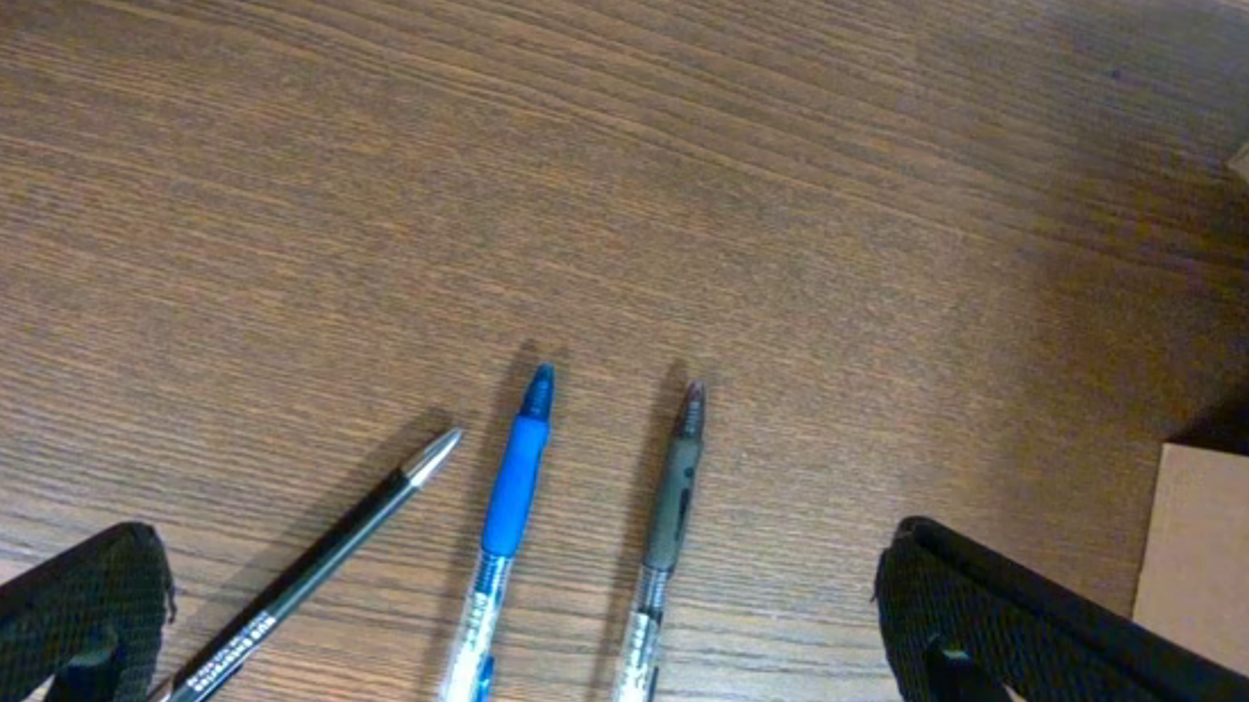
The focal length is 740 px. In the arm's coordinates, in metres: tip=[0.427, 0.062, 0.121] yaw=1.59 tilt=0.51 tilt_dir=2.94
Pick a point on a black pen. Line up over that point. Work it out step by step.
Black pen: at (405, 478)
Where the gripper would land: (481, 427)
Error right in the image ≈ -0.022 m
Error up in the image ≈ -0.014 m
Image right, in the arm's axes = (cos(yaw), sin(yaw)) = (cos(1.59), sin(1.59)) = (-0.019, 1.000)
Image up, in the arm's axes = (-sin(yaw), cos(yaw)) = (-1.000, -0.019)
Move = error right × image right + error up × image up = -0.022 × (-0.019, 1.000) + (-0.014) × (-1.000, -0.019) = (0.014, -0.022) m
Target = tip + move = (0.427, 0.062) + (0.014, -0.022) = (0.441, 0.040) m
Distance to move = √(0.014² + (-0.022)²) = 0.026 m
Lined up before moving (within 0.02 m)? 0.026 ≥ 0.02, so no
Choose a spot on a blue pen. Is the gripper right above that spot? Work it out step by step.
Blue pen: at (471, 659)
Where the gripper would land: (481, 427)
Error right in the image ≈ -0.002 m
Error up in the image ≈ -0.068 m
Image right, in the arm's axes = (cos(yaw), sin(yaw)) = (cos(1.59), sin(1.59)) = (-0.019, 1.000)
Image up, in the arm's axes = (-sin(yaw), cos(yaw)) = (-1.000, -0.019)
Move = error right × image right + error up × image up = -0.002 × (-0.019, 1.000) + (-0.068) × (-1.000, -0.019) = (0.068, -0.001) m
Target = tip + move = (0.427, 0.062) + (0.068, -0.001) = (0.495, 0.061) m
Distance to move = √(0.068² + (-0.001)²) = 0.068 m
Lined up (within 0.02 m)? 0.068 ≥ 0.02, so no
